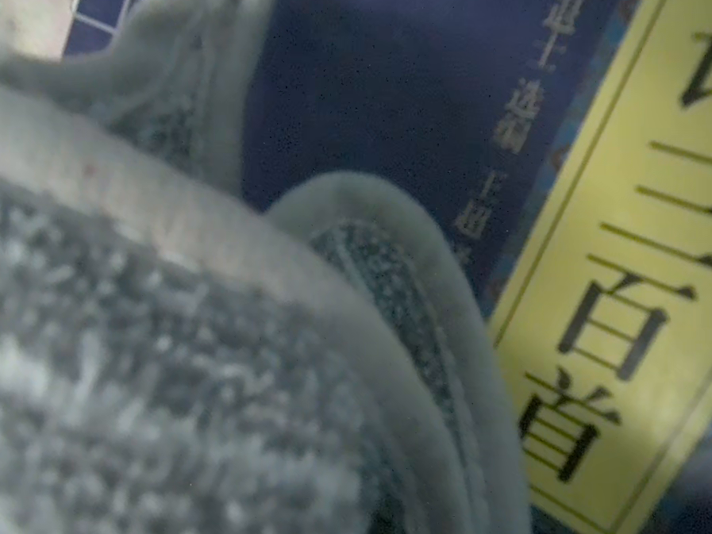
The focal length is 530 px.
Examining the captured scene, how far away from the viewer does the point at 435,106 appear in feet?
0.292

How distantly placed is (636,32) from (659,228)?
0.026 m

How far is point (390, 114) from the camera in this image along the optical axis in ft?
0.295

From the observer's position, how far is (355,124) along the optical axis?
0.091m

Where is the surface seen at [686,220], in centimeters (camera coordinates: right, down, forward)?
(4.5, -0.6, 8.6)

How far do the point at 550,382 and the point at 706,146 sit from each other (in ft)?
0.122

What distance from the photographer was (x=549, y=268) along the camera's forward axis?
0.087 meters

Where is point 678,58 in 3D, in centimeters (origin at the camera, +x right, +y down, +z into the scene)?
(4.3, -2.7, 8.6)

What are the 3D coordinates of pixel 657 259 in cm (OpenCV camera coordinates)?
(4.2, -0.1, 8.6)

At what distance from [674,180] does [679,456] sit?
0.039m

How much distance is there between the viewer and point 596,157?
0.086 metres

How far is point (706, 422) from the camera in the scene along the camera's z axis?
88mm

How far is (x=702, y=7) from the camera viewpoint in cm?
8.5

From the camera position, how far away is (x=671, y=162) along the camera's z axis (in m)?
0.086

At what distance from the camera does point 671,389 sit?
0.287 feet

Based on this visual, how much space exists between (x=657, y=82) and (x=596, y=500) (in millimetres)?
59

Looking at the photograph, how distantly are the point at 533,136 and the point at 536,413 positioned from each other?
0.131 feet
